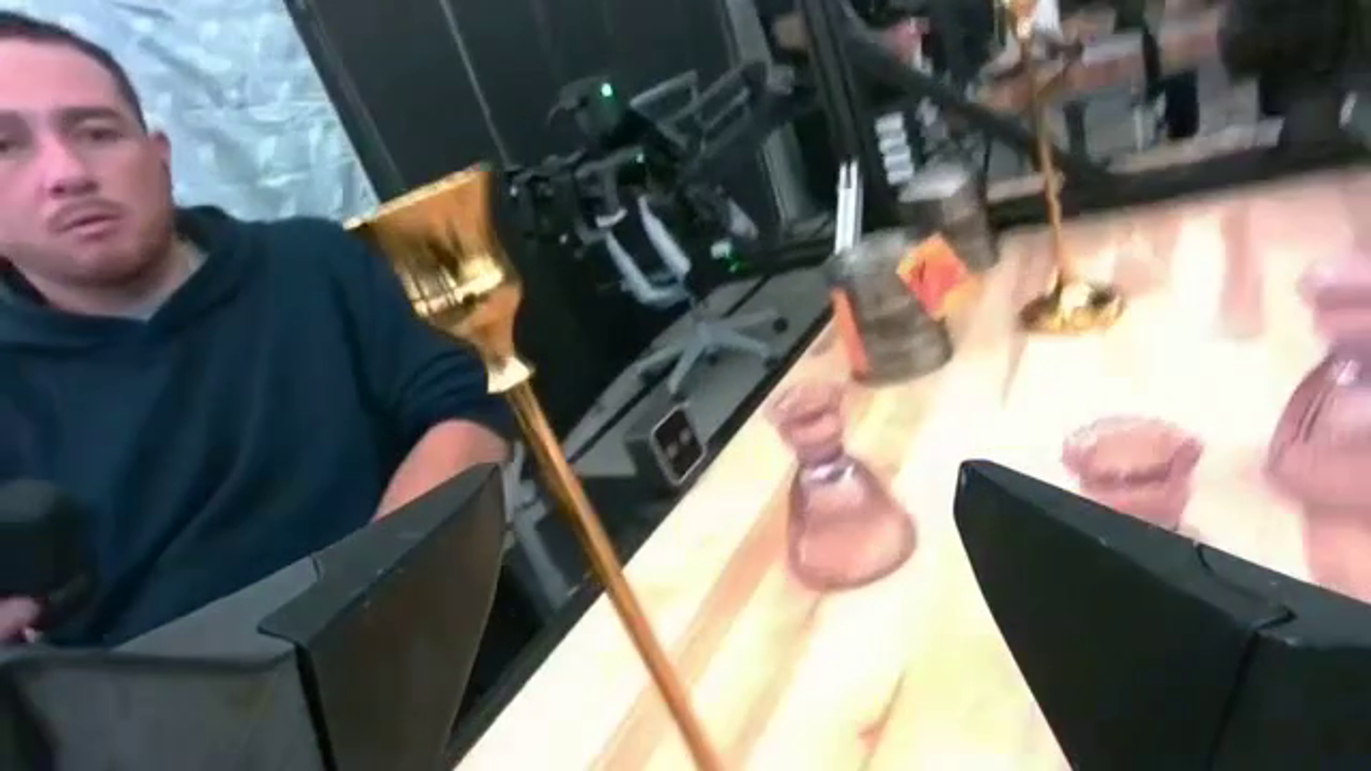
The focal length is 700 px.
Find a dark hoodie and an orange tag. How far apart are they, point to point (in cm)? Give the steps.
Dark hoodie: at (226, 418), depth ≈ 67.8 cm
Orange tag: at (935, 275), depth ≈ 47.5 cm
Difference across the image ≈ 62.8 cm
Depth difference = 67.8 - 47.5 = 20.3 cm
Total distance = sqrt(difference across the image^2 + depth difference^2) = sqrt(62.8^2 + 20.3^2) = 66.0 cm
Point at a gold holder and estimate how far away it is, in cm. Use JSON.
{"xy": [431, 228], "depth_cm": 13.4}
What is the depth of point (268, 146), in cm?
183.1
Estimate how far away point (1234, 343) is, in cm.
40.0
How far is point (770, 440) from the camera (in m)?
0.502
